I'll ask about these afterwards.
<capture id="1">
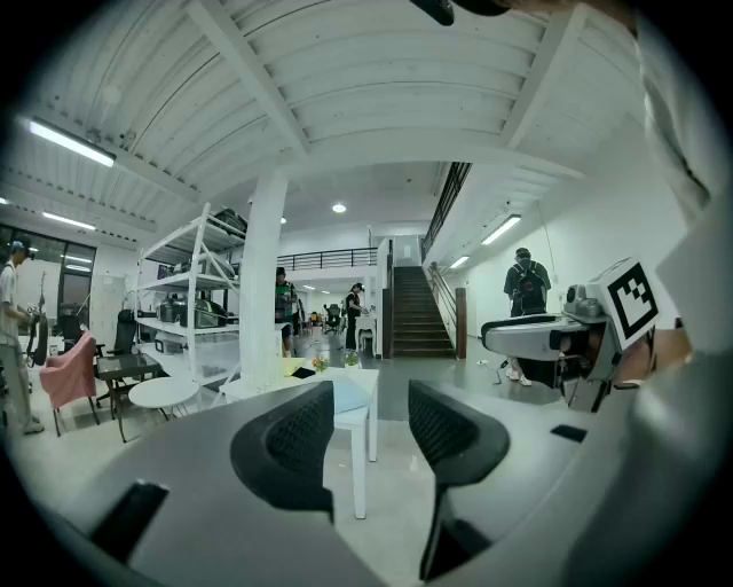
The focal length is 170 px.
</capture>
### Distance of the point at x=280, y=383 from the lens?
87.2 centimetres

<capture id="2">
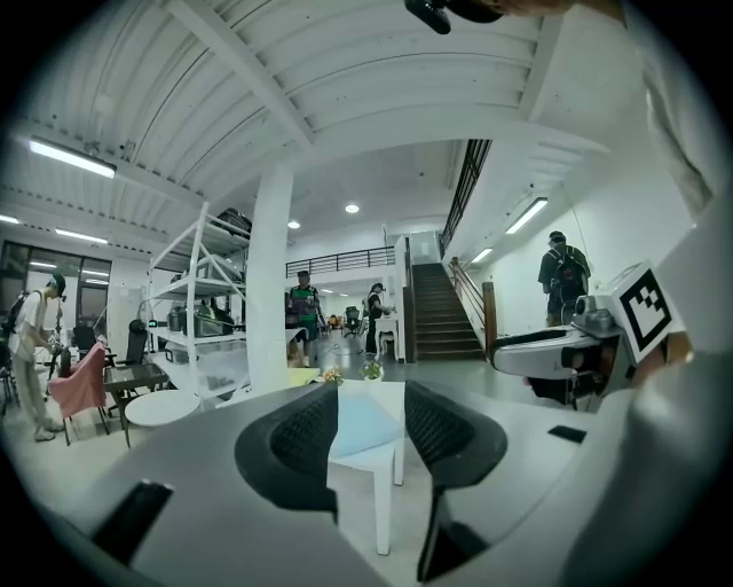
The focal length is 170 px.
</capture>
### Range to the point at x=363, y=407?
65.8 centimetres

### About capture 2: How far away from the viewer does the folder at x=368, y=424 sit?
52.1 centimetres

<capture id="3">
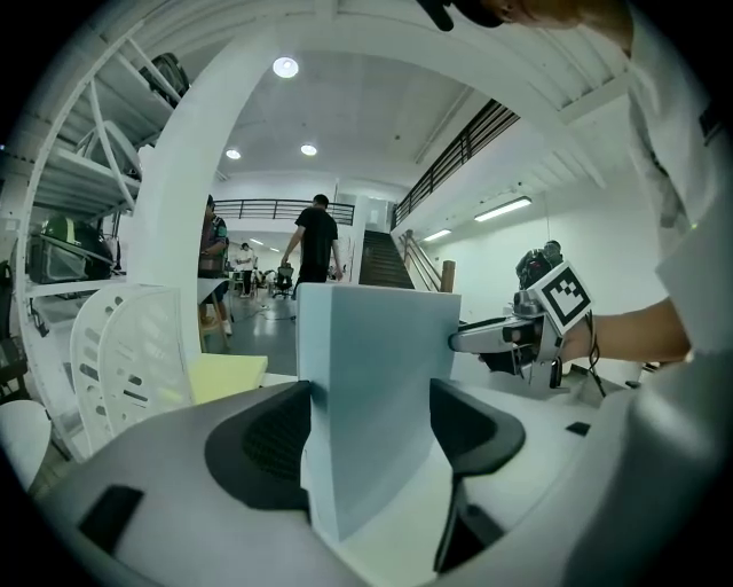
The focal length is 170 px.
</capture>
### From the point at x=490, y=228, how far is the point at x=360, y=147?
511.1 centimetres

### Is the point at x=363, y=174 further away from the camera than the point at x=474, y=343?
yes

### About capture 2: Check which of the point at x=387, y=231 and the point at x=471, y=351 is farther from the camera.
the point at x=387, y=231

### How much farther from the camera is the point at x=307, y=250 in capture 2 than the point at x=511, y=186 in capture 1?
638.1 centimetres

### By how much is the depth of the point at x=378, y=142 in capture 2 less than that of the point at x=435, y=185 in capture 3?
209.9 centimetres

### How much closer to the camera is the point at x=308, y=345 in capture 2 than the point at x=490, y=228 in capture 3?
59.9 centimetres

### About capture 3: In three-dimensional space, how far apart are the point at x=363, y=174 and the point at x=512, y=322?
733.8 centimetres

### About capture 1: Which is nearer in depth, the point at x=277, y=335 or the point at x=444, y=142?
the point at x=277, y=335

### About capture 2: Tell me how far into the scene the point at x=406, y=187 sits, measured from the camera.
619.1 centimetres

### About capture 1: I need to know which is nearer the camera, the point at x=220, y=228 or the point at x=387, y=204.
the point at x=220, y=228

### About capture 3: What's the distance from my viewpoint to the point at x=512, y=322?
17.7 centimetres

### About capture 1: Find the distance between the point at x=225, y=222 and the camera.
118.6 centimetres

